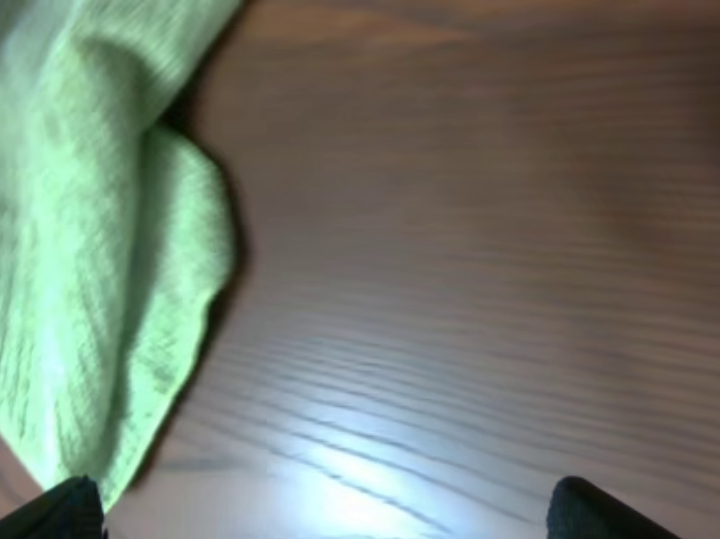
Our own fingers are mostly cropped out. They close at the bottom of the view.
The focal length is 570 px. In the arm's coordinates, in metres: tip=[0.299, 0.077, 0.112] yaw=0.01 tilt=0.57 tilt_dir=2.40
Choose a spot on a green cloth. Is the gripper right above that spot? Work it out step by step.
Green cloth: pixel (90, 244)
Where the gripper would land: (466, 395)
Error right in the image ≈ -0.157 m
Error up in the image ≈ 0.057 m
Image right, in the arm's axes = (cos(yaw), sin(yaw)) = (cos(0.01), sin(0.01)) = (1.000, 0.010)
Image up, in the arm's axes = (-sin(yaw), cos(yaw)) = (-0.010, 1.000)
Move = error right * image right + error up * image up = -0.157 * (1.000, 0.010) + 0.057 * (-0.010, 1.000) = (-0.158, 0.055) m
Target = tip + move = (0.299, 0.077) + (-0.158, 0.055) = (0.141, 0.132) m
Distance to move = sqrt((-0.158)^2 + 0.055^2) = 0.167 m
Lined up (within 0.02 m)? 0.167 >= 0.02, so no
